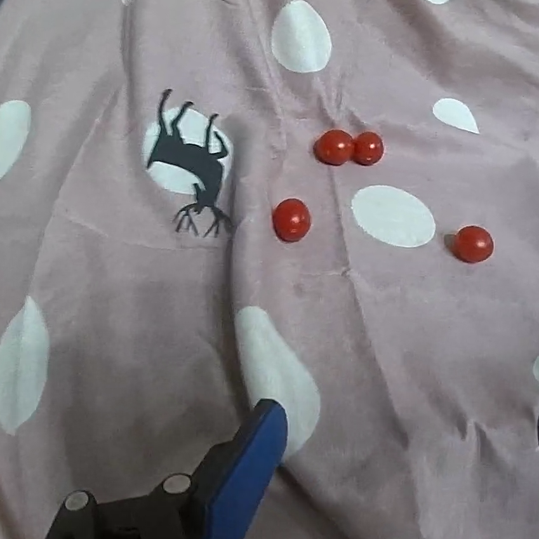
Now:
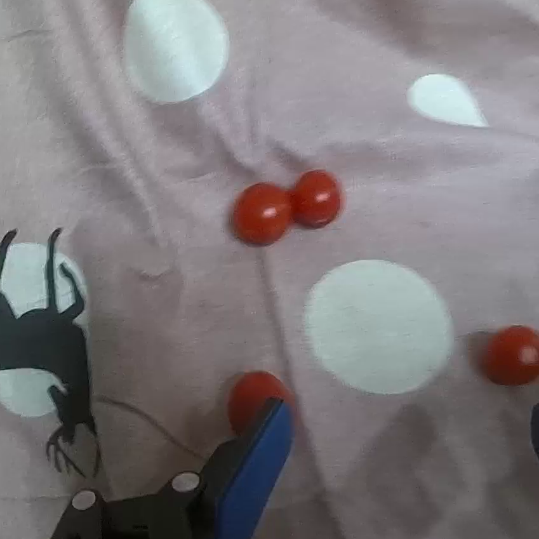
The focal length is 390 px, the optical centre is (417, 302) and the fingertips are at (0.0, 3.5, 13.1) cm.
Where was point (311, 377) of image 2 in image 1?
[351, 225]
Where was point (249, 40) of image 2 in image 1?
[344, 51]
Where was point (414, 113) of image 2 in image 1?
[435, 118]
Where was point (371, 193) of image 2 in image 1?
[401, 155]
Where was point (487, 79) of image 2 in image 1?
[487, 108]
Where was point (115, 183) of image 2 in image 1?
[262, 100]
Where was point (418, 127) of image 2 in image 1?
[436, 125]
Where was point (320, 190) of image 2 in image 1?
[372, 142]
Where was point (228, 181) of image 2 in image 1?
[318, 126]
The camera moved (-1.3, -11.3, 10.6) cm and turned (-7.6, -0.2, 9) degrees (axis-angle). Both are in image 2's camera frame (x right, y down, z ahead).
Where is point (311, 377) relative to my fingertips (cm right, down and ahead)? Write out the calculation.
Match in image 1: (351, 225)
Lens distortion: small
With the camera's turn undone = (351, 225) rotated by (7.6, 0.2, -9) degrees = (334, 182)
Parallax in y = 182 - 377 = -195 px
Pixels from centre = 182 - 302 = -120 px
Depth = (focal length · move down - pixels from centre · move ahead) / parallax = (390 · (-11.3) - (-120) · 10.6) / (-195) = (-4407 - (-1272)) / (-195) = -3135 / (-195) = 16.1 cm
Right of the camera ≈ -4.5 cm
Down from the camera ≈ 3.2 cm
From the fingertips = (right, down, depth) - fingertips = (-4.5, 3.2, 16.1) - (0.0, 3.5, 13.1) = (-4.5, -0.3, 3.0) cm
Is that point where the fingertips would close? no
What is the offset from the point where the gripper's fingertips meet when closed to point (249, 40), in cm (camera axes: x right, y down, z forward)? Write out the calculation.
Match in image 1: (344, 51)
Lens distortion: too large to triangulate
Depth by eye ≈ 16.3 cm
Right of the camera ≈ -9.2 cm
Down from the camera ≈ -14.4 cm
From the fingertips = (right, down, depth) - fingertips = (-9.2, -14.4, 16.3) - (0.0, 3.5, 13.1) = (-9.2, -17.9, 3.2) cm
Is that point where the fingertips would close? no
